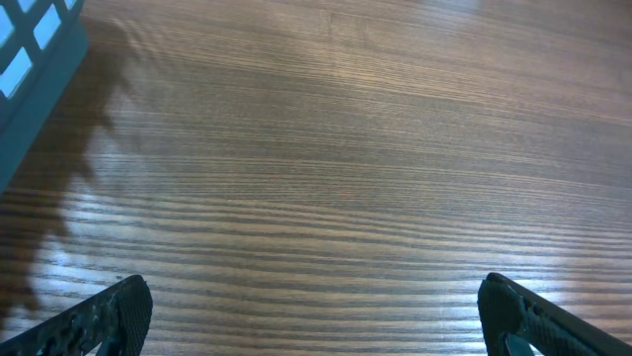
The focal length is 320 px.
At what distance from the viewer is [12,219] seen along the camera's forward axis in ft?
0.572

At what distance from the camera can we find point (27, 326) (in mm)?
153

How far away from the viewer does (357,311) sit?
0.191 m

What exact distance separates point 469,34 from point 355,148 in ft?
0.793

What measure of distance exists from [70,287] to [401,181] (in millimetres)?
215

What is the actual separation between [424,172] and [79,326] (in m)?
0.234

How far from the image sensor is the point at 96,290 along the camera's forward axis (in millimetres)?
167

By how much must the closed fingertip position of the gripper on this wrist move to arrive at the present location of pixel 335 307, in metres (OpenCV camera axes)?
(0.011, 0.042, 0.094)

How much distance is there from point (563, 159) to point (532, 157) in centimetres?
3.6

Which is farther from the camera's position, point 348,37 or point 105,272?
point 348,37

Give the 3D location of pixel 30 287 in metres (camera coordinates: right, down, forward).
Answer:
(-0.146, 0.055, 0.161)

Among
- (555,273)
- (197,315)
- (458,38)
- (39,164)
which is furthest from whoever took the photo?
(458,38)

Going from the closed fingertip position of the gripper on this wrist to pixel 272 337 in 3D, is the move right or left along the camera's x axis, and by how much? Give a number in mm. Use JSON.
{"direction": "left", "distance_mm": 24}

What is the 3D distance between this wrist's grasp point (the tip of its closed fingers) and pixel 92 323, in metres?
0.055

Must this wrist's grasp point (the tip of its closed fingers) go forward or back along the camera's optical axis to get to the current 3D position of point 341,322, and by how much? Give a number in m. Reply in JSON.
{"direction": "forward", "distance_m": 0.090}

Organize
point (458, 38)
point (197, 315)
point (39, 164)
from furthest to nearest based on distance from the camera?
1. point (458, 38)
2. point (39, 164)
3. point (197, 315)

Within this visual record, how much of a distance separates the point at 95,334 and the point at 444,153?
0.258m

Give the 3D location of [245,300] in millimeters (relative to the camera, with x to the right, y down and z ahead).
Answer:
(-41, 68, 180)

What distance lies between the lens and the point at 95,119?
214mm

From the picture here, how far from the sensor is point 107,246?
0.584ft

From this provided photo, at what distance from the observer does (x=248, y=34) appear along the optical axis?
0.289 m

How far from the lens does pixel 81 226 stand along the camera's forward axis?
7.09 inches

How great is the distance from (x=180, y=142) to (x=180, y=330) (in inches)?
4.69

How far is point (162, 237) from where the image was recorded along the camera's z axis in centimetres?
18.7

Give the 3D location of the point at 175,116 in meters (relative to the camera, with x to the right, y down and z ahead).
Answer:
(-0.102, -0.045, 0.229)

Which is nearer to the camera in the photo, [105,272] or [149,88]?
[105,272]

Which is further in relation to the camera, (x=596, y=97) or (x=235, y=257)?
(x=596, y=97)
